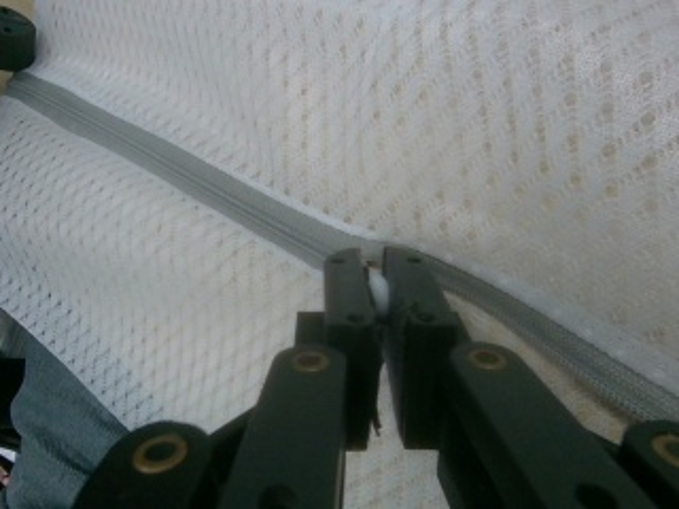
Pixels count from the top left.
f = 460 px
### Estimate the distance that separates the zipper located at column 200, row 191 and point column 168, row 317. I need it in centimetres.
5.0 cm

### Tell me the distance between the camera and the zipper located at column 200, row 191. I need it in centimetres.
17.7 cm

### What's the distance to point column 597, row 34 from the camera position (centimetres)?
12.1 cm

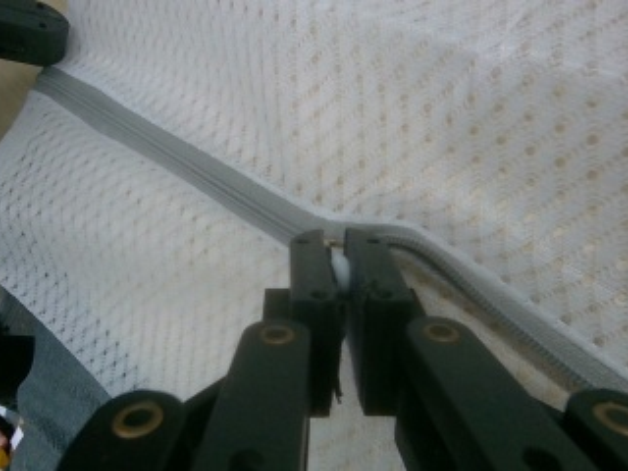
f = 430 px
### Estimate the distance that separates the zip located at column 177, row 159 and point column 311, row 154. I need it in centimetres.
5.9 cm

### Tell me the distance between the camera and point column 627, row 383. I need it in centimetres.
9.4 cm

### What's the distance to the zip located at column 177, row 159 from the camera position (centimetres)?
17.3 cm

